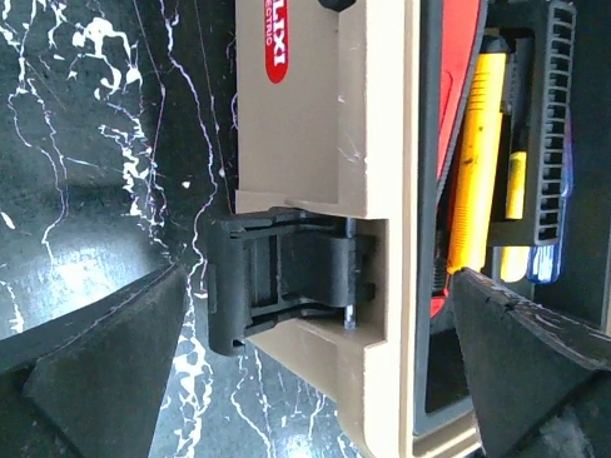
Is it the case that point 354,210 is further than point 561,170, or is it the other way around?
point 561,170

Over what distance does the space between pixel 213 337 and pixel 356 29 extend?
12.6cm

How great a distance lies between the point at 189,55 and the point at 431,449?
266 mm

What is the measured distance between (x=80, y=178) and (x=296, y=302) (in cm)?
15.4

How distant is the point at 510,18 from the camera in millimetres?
245

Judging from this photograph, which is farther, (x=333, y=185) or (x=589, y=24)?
(x=589, y=24)

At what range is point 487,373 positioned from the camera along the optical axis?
0.377ft

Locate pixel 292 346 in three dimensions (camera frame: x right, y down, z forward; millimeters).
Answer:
(-7, 63, 264)

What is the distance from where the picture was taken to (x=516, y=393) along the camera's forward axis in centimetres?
9.8

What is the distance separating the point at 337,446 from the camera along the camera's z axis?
0.426 metres

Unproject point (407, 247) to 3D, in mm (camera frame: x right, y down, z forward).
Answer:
(41, 7, 194)

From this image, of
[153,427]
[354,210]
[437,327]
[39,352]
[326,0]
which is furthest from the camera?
[437,327]

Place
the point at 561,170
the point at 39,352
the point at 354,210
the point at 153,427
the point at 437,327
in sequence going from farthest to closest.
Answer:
the point at 437,327 → the point at 561,170 → the point at 354,210 → the point at 153,427 → the point at 39,352

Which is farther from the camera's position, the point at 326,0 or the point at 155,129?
the point at 155,129

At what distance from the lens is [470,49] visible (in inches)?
8.87

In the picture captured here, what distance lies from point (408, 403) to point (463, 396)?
49 millimetres

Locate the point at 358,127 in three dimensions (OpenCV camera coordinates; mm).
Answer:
(20, -39, 183)

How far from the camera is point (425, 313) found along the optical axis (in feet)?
0.677

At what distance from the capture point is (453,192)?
248 millimetres

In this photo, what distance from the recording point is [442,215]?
250 mm

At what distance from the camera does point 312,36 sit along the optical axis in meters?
0.241

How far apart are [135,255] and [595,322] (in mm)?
308

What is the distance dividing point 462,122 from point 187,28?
185 millimetres
